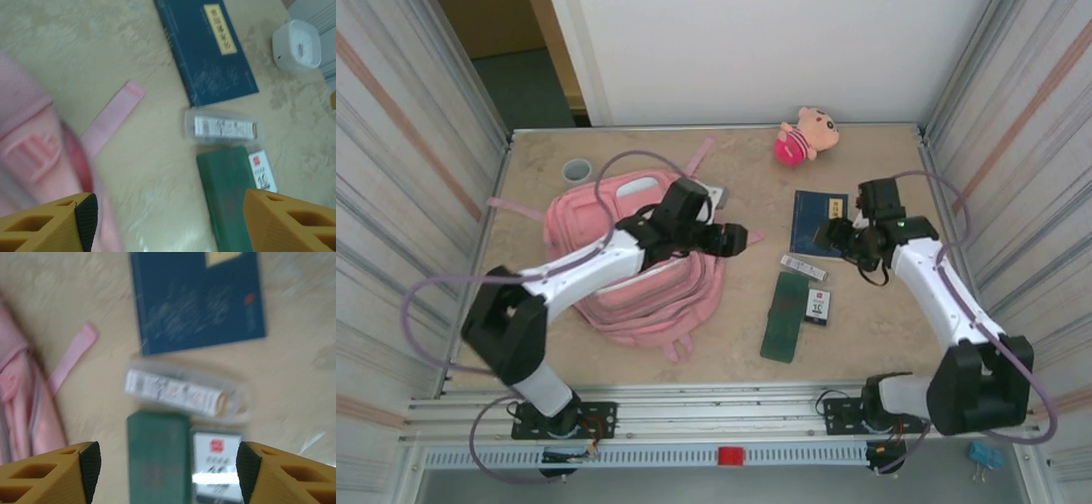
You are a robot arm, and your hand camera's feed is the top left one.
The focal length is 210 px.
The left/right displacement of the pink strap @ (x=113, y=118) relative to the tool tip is 0.06 m to the left.
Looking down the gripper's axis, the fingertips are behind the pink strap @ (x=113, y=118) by 0.15 m.
